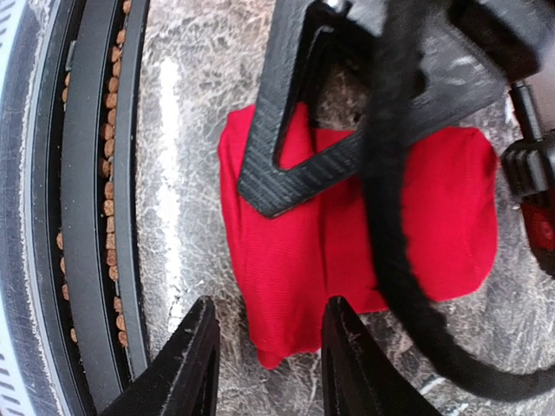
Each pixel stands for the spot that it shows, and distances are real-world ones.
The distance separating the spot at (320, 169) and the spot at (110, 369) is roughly 135 mm.
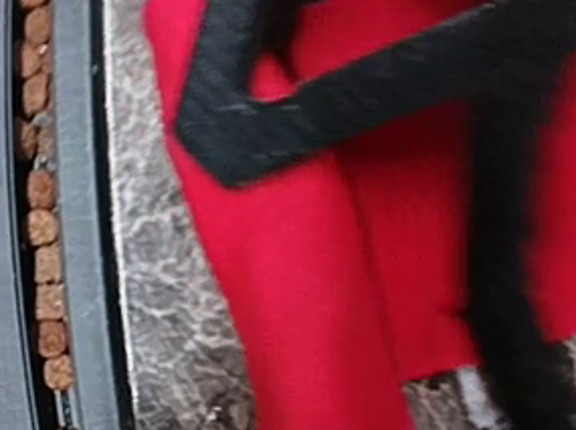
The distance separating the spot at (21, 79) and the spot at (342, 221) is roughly 75 mm.
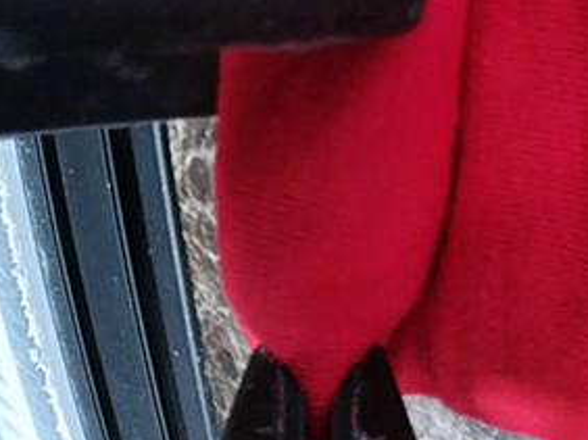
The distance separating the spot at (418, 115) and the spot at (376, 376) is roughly 27 mm.
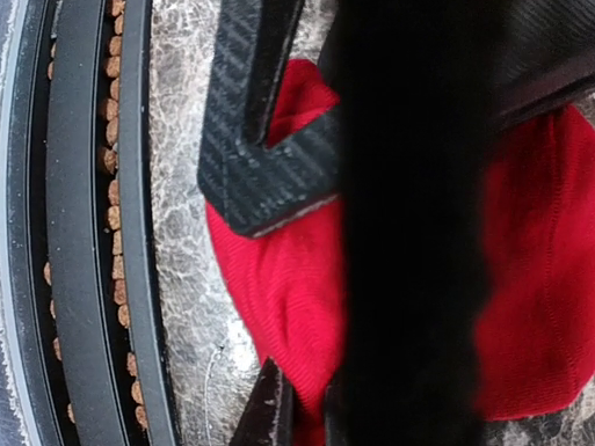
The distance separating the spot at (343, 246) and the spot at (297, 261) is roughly 9 mm.
